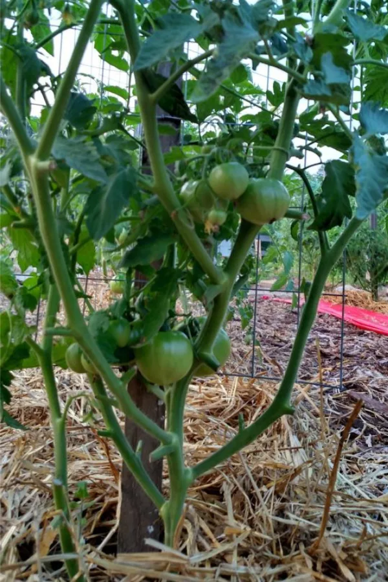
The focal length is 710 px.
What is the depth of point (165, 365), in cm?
86.6
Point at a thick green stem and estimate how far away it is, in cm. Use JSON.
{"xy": [73, 303], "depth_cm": 81.4}
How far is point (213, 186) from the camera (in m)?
0.81
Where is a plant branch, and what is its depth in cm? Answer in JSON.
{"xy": [292, 365], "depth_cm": 102.2}
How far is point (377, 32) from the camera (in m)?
0.89
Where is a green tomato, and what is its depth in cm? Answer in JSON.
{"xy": [216, 351], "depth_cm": 96.5}
